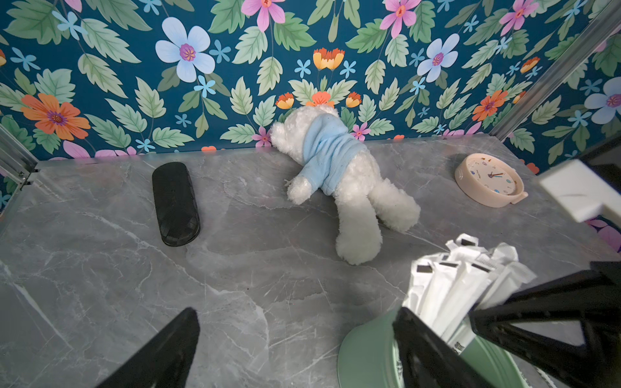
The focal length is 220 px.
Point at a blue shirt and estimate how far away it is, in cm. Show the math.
Position in the image: (331, 147)
Edge pixels: (306, 178), (345, 126)
Size in pixels = √((345 - 306)² + (178 - 126)²) = 65 px
Physical size ≈ 11.4 cm
Distance from the camera = focal length × physical size / size in pixels = 220 × 11.4 / 65 = 38.6 cm
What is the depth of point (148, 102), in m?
0.397
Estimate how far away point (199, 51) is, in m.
0.360
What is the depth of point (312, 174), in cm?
37.8
